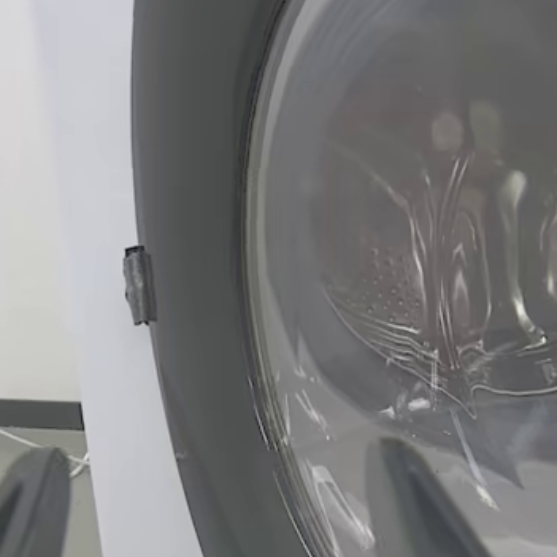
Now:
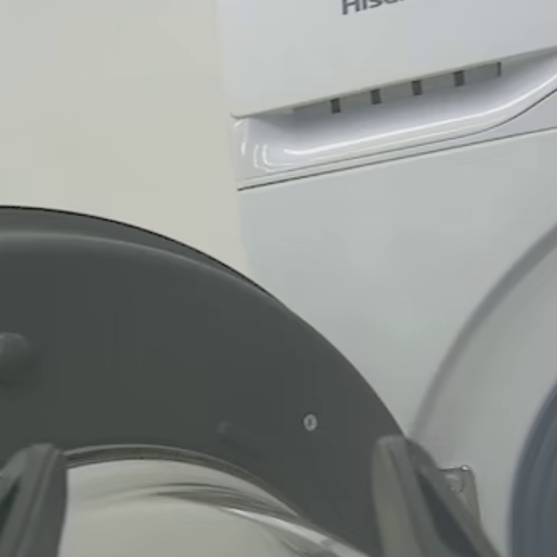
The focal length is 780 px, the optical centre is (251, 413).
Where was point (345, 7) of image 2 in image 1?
out of view
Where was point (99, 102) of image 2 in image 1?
out of view
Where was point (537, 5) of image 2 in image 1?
out of view
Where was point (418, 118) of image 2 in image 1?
out of view
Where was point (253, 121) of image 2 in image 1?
out of view
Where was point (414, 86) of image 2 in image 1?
out of view
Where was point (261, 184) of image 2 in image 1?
out of view
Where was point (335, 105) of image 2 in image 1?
out of view
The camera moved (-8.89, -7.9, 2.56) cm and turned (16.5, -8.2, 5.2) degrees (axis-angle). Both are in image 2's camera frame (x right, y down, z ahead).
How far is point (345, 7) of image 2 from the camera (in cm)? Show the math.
Match in image 1: out of view, so can't triangulate
Depth by eye ~ 42.4 cm
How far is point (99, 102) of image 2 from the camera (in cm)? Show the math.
Match in image 1: out of view, so can't triangulate
Depth by eye ~ 111.1 cm
